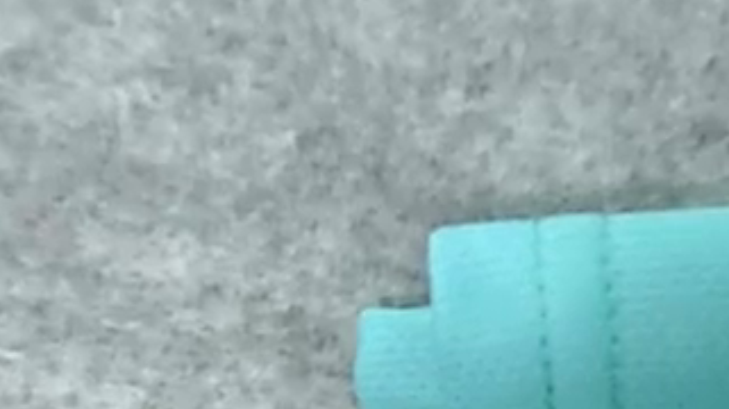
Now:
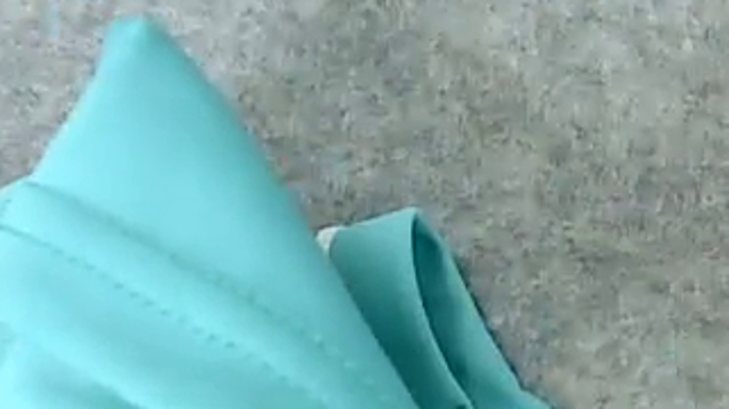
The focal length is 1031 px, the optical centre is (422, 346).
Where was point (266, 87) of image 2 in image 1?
out of view
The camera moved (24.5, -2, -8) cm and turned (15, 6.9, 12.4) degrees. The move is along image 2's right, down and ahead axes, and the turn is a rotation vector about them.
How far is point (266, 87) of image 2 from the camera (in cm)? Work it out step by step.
Match in image 1: out of view, so can't triangulate
Estimated depth ≈ 20.3 cm
